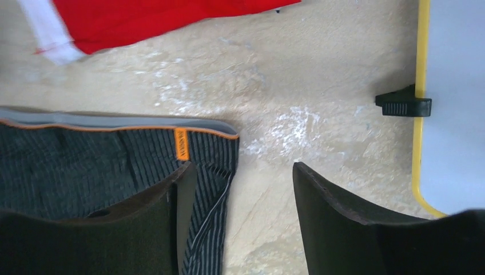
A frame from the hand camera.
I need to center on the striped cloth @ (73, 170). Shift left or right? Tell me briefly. Relative to the end effector, the striped cloth @ (73, 170) falls on the left.
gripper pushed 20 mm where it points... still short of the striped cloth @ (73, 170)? yes
